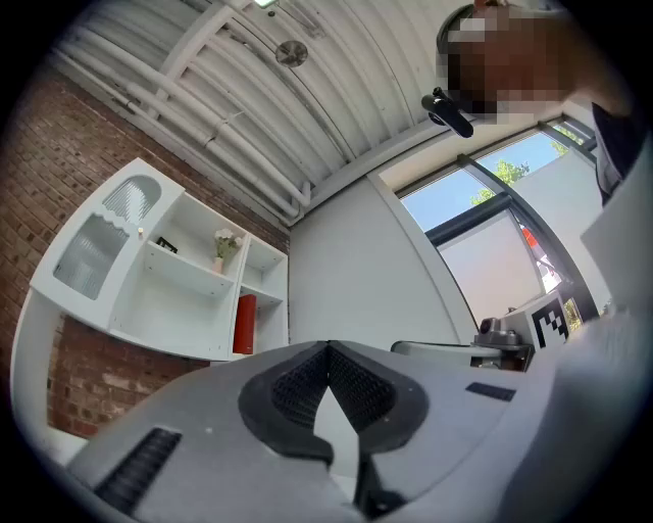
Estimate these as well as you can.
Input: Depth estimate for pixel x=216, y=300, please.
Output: ~27.0 inches
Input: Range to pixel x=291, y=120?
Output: ~45.9 inches
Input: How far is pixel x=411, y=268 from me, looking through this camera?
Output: ~34.1 inches
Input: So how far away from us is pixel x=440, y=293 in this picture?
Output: ~27.7 inches
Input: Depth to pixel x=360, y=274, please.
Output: ~41.8 inches
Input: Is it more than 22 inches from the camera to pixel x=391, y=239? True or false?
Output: True
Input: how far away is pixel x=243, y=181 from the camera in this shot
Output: ~47.9 inches
